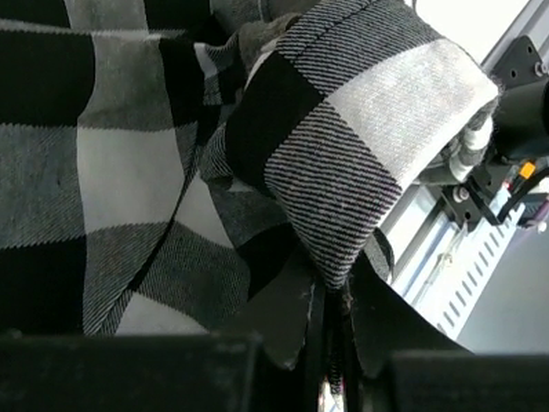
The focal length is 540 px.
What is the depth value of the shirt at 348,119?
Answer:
105 mm
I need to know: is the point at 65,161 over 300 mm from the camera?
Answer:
no
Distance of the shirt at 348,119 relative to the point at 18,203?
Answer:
144 mm
